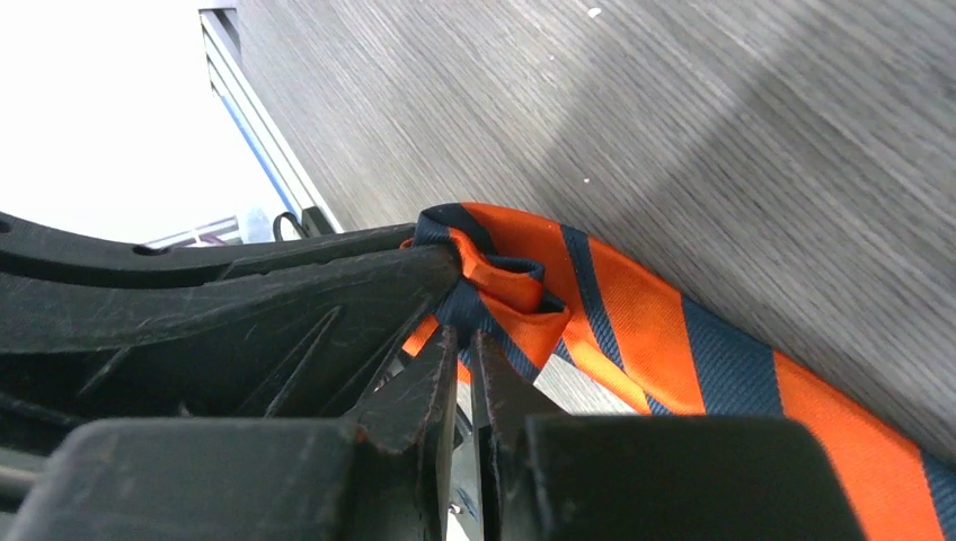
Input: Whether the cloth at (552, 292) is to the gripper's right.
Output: Yes.
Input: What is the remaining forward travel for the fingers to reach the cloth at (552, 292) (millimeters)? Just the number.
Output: 11
